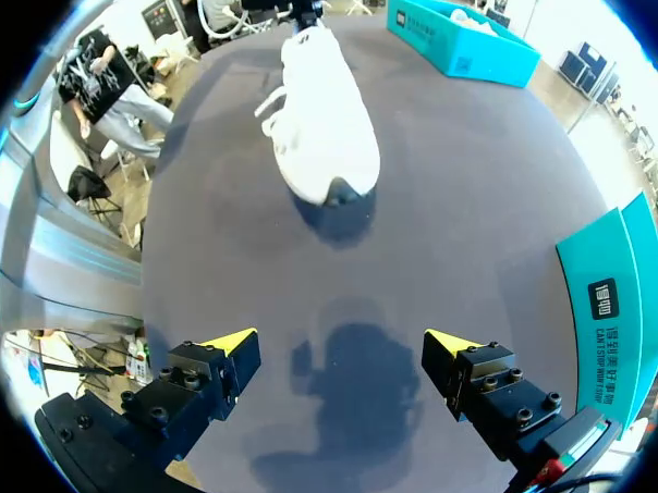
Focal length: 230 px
Need depth of the spot at pixel (440,234) from the camera. Report lengths in cm. 25.0 centimeters
Need depth of the spot at pixel (153,329) from the camera. Report lengths in cm. 25.1 centimeters
Need depth of the spot at pixel (239,381) from the camera. Report lengths in cm. 7.8 centimeters
Need depth of the spot at pixel (211,109) from the camera. Report lengths in cm. 38.5 centimeters
Need depth of the spot at pixel (292,390) from the camera. Report lengths in cm. 21.5 centimeters
Need depth of the spot at pixel (525,263) from the camera. Report lengths in cm. 22.3 centimeters
camera to the spot at pixel (196,399) distance pls
Report lengths in cm. 4.8 centimeters
How far apart are the spot at pixel (440,234) and the spot at pixel (153,329) in real space, point to point? Report lengths in cm. 42.1 centimeters
